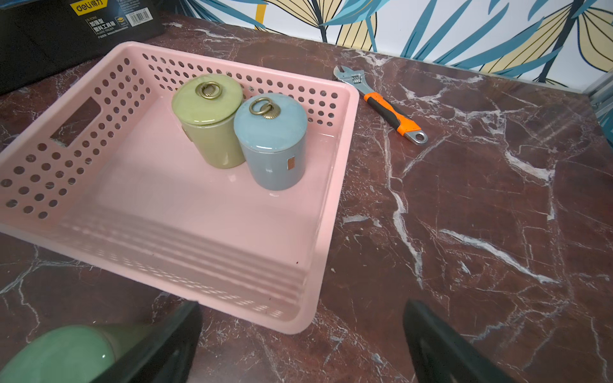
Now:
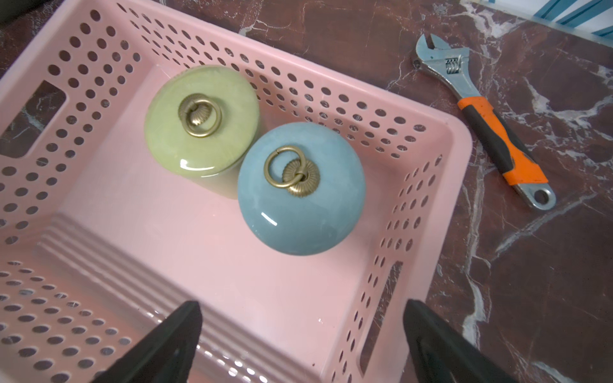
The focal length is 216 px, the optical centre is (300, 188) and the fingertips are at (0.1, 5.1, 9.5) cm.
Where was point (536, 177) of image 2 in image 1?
[414, 127]
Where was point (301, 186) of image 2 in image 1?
[271, 113]
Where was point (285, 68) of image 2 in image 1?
[255, 74]
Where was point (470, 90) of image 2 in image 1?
[368, 90]
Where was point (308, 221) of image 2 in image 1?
[276, 128]
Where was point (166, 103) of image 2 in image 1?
[187, 89]
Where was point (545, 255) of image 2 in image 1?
[432, 170]
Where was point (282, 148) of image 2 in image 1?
[258, 99]
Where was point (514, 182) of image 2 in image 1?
[403, 132]
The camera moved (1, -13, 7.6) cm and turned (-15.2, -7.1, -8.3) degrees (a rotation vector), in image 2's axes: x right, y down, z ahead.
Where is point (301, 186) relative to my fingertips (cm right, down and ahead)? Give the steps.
Same point in image 1: (271, 113)
Lens distortion: small
Corrected for the turn = (271, 113) rotated by (15.2, 7.1, 8.3) degrees = (313, 39)
Parallax in y = 39 - 186 = -147 px
Pixels from centre = 39 - 188 = -149 px
Depth = (focal length * move down - pixels from centre * move ahead) / parallax = (216 * (-13) - (-149) * 7.6) / (-147) = (-2808 - (-1132.4)) / (-147) = -1675.6 / (-147) = 11.4 cm
Right of the camera = (x - centre x) * depth / focal length = (301 - 300) * 11.4 / 216 = 0.1 cm
Down from the camera = (y - centre y) * depth / focal length = (186 - 188) * 11.4 / 216 = -0.1 cm
From the fingertips = (right, down, depth) - fingertips = (0.1, -0.1, 11.4) - (0.1, 5.1, 9.5) = (0.0, -5.2, 1.9) cm
Would the fingertips close on that exact spot? no
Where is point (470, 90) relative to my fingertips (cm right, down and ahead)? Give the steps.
Same point in image 1: (368, 90)
Lens distortion: small, but non-square pixels can throw off triangulation
Depth: about 22.6 cm
Right of the camera: about 17.8 cm
Down from the camera: about -9.6 cm
From the fingertips = (right, down, depth) - fingertips = (17.8, -9.6, 22.6) - (0.1, 5.1, 9.5) = (17.7, -14.7, 13.1) cm
Would the fingertips close on that exact spot? no
